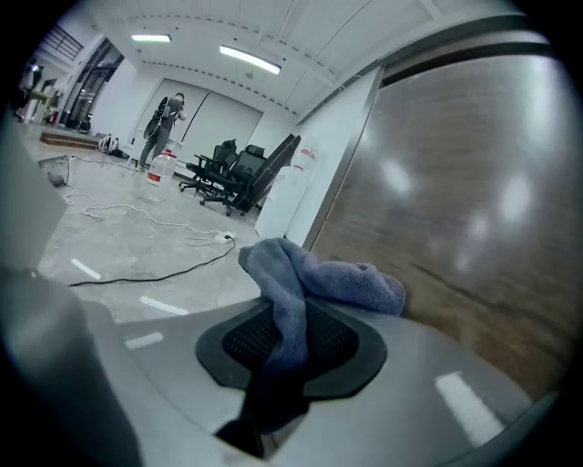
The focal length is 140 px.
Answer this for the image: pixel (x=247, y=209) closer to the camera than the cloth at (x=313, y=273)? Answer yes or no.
No.
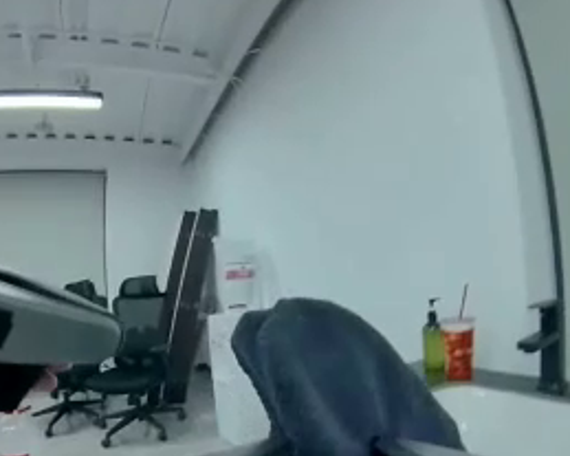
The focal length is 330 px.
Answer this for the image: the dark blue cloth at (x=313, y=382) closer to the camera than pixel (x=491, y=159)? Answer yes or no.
Yes.
